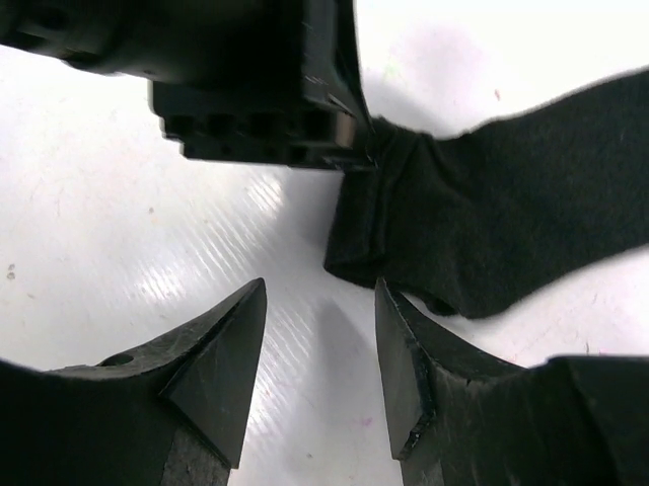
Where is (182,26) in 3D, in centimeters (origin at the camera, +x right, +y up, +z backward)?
(-3.6, 5.1, -9.4)

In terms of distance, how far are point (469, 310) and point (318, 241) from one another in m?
0.080

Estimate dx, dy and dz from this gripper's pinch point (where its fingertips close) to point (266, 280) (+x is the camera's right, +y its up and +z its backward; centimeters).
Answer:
(-2.8, -0.2, -5.3)

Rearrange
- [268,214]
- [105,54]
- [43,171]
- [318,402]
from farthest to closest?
1. [43,171]
2. [268,214]
3. [318,402]
4. [105,54]

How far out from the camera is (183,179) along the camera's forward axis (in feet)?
0.749

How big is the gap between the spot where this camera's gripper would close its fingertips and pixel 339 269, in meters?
0.048

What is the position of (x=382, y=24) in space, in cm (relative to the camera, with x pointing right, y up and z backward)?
(3.2, 13.8, -25.2)

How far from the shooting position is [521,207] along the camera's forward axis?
0.195 m

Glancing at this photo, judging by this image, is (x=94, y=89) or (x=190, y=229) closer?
(x=190, y=229)

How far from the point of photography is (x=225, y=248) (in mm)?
211

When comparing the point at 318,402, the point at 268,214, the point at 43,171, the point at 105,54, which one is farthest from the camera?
the point at 43,171

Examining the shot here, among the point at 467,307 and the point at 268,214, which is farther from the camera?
the point at 268,214

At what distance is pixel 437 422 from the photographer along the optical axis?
6.2cm

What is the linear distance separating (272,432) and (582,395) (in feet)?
0.560

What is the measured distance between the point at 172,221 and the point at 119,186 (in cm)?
4.3

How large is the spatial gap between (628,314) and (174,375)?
0.196m

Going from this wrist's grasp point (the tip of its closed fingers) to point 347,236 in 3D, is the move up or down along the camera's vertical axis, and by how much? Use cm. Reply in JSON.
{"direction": "up", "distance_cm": 2.1}

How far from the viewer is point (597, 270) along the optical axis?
0.187 meters

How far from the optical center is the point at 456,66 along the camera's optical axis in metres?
0.235

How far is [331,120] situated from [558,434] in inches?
3.70

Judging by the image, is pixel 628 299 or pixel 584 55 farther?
pixel 584 55

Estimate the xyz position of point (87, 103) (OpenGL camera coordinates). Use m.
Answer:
(-0.159, 0.089, -0.256)

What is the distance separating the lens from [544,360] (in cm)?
17.7

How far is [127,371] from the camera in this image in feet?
0.217

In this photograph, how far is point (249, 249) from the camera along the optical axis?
209 mm

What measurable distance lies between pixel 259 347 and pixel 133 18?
101mm

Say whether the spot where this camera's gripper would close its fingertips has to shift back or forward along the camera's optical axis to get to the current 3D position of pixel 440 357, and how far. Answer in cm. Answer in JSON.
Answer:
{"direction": "back", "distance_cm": 7.1}
